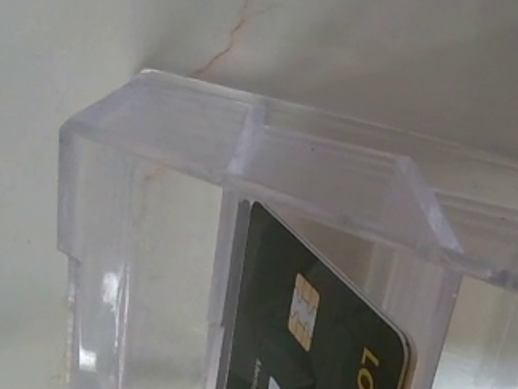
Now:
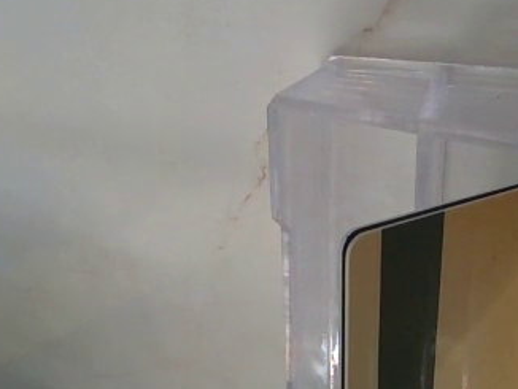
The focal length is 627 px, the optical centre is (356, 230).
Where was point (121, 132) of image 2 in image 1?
out of view
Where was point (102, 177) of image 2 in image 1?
out of view
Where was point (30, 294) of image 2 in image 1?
out of view
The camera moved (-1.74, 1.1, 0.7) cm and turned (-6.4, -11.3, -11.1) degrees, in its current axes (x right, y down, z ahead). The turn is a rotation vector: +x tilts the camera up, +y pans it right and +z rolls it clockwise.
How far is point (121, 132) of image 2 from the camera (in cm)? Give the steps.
Same point in image 1: out of view, so can't triangulate
Depth ≈ 20.1 cm
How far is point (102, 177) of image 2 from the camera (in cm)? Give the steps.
Same point in image 1: out of view, so can't triangulate
Depth ≈ 21.3 cm
